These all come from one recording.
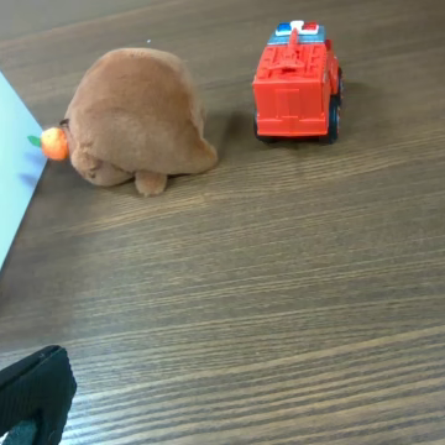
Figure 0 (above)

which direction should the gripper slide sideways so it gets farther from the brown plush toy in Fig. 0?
right
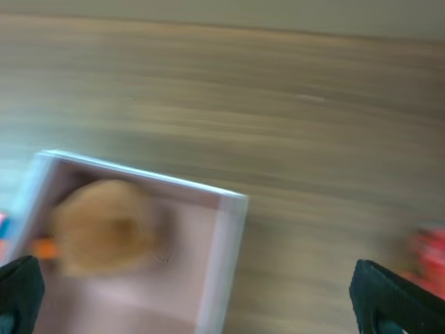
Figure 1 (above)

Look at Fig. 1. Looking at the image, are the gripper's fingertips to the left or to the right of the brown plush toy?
right
